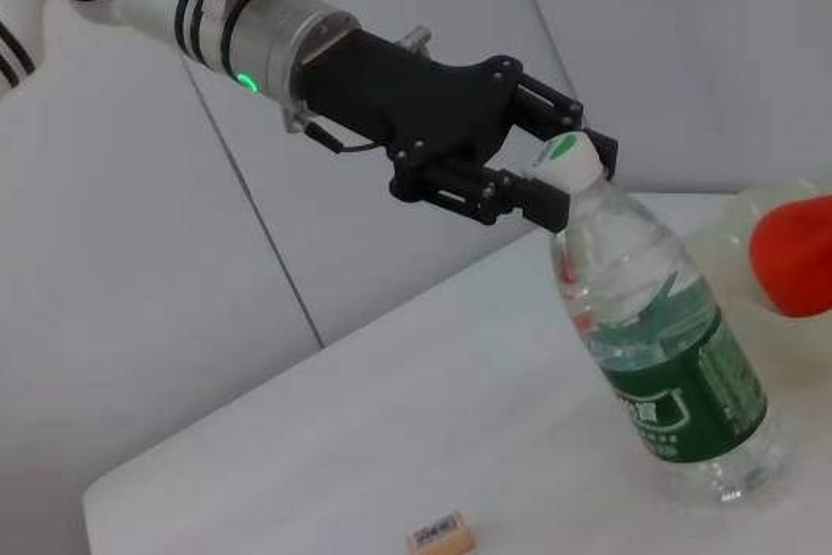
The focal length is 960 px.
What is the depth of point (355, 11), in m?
0.949
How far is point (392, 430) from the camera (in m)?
0.680
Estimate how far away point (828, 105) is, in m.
0.703
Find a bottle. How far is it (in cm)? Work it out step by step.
Location: (645, 316)
Opposite edges: (547, 148), (752, 492)
Size in pixels = √((752 − 547)² + (492 − 148)²) = 400 px
True size ≈ 18.5 cm
Distance from the camera = focal length × true size / size in pixels = 960 × 18.5 / 400 = 44.4 cm
